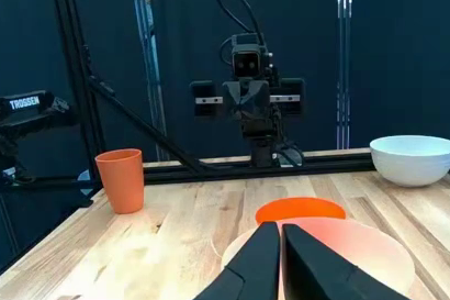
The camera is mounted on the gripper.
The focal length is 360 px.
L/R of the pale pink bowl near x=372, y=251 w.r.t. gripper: right
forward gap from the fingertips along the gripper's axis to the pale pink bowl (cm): 21.2
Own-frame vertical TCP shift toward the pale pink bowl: down
